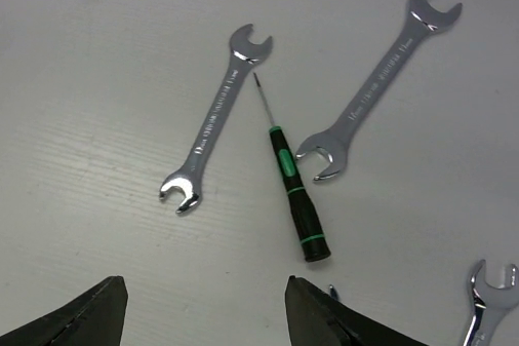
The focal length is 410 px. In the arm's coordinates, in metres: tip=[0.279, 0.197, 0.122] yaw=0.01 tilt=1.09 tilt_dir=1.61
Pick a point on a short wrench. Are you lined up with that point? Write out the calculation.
Short wrench: pixel (492, 303)
Where the gripper would land if it went straight down: (219, 303)
Error right in the picture ≈ 0.172 m
Error up in the picture ≈ -0.002 m
Picture right, in the arm's axes = (cos(yaw), sin(yaw)) = (cos(0.01), sin(0.01)) = (1.000, 0.010)
Picture up, in the arm's axes = (-sin(yaw), cos(yaw)) = (-0.010, 1.000)
Move = error right · picture right + error up · picture up = 0.172 · (1.000, 0.010) + (-0.002) · (-0.010, 1.000) = (0.172, 0.000) m
Target = tip + move = (0.279, 0.197) + (0.172, 0.000) = (0.451, 0.197) m
Length of the move = √(0.172² + 0.000²) = 0.172 m
Lined up (within 0.02 m)? 0.172 ≥ 0.02, so no
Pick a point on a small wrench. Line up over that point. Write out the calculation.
Small wrench: pixel (425, 21)
Where the gripper would land if it went straight down: (219, 303)
Error right in the picture ≈ 0.157 m
Error up in the picture ≈ 0.205 m
Picture right, in the arm's axes = (cos(yaw), sin(yaw)) = (cos(0.01), sin(0.01)) = (1.000, 0.010)
Picture up, in the arm's axes = (-sin(yaw), cos(yaw)) = (-0.010, 1.000)
Move = error right · picture right + error up · picture up = 0.157 · (1.000, 0.010) + 0.205 · (-0.010, 1.000) = (0.155, 0.207) m
Target = tip + move = (0.279, 0.197) + (0.155, 0.207) = (0.434, 0.404) m
Length of the move = √(0.155² + 0.207²) = 0.259 m
Lined up before moving (within 0.02 m)? 0.259 ≥ 0.02, so no
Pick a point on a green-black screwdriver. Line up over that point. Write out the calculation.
Green-black screwdriver: pixel (304, 213)
Where the gripper would land if it went straight down: (219, 303)
Error right in the picture ≈ 0.057 m
Error up in the picture ≈ 0.056 m
Picture right, in the arm's axes = (cos(yaw), sin(yaw)) = (cos(0.01), sin(0.01)) = (1.000, 0.010)
Picture up, in the arm's axes = (-sin(yaw), cos(yaw)) = (-0.010, 1.000)
Move = error right · picture right + error up · picture up = 0.057 · (1.000, 0.010) + 0.056 · (-0.010, 1.000) = (0.056, 0.057) m
Target = tip + move = (0.279, 0.197) + (0.056, 0.057) = (0.335, 0.254) m
Length of the move = √(0.056² + 0.057²) = 0.080 m
Lined up before moving (within 0.02 m)? 0.080 ≥ 0.02, so no
